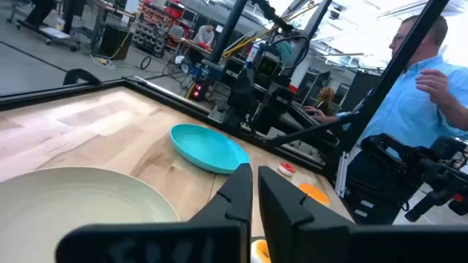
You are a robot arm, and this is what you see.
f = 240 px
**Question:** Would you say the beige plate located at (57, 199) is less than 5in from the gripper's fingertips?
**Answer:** no

